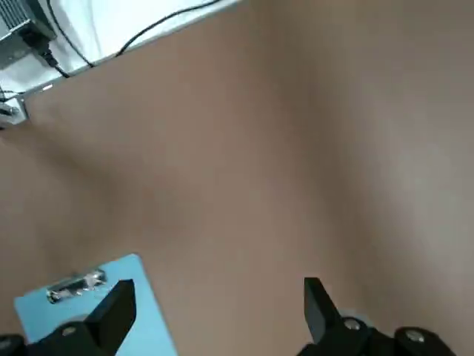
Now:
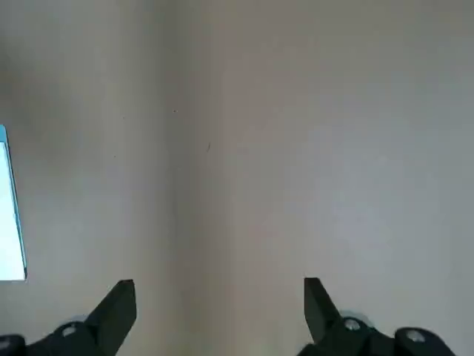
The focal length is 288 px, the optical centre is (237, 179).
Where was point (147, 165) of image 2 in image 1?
[313, 245]
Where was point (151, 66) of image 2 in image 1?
[283, 129]
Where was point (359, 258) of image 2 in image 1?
out of view
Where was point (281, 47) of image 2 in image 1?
[425, 55]
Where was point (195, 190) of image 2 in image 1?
[380, 257]
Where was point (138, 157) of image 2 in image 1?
[300, 240]
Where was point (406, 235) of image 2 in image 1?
out of view
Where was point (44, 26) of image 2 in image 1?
[154, 128]
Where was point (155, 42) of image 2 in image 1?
[279, 101]
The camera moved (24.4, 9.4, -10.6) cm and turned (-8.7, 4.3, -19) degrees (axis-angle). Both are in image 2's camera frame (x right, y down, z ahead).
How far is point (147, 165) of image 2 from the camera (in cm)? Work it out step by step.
Same point in image 1: (313, 245)
Lens distortion: small
Corrected for the turn = (313, 245) rotated by (8.7, -4.3, 19) degrees = (271, 217)
Shift in x = 271 - 147 = 124 px
Pixels from centre = 271 - 237 = 34 px
Depth = (focal length * move right - pixels from centre * move ahead) / shift = (288 * 24.4 - 34 * (-10.6)) / 124 = (7027.2 - (-360.4)) / 124 = 7387.6 / 124 = 59.6 cm
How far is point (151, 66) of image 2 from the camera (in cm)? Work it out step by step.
Same point in image 1: (283, 129)
Lens distortion: small
Corrected for the turn = (283, 129) rotated by (8.7, -4.3, 19) degrees = (284, 99)
Shift in x = 284 - 151 = 133 px
Pixels from centre = 284 - 237 = 47 px
Depth = (focal length * move right - pixels from centre * move ahead) / shift = (288 * 24.4 - 47 * (-10.6)) / 133 = (7027.2 - (-498.2)) / 133 = 7525.4 / 133 = 56.6 cm
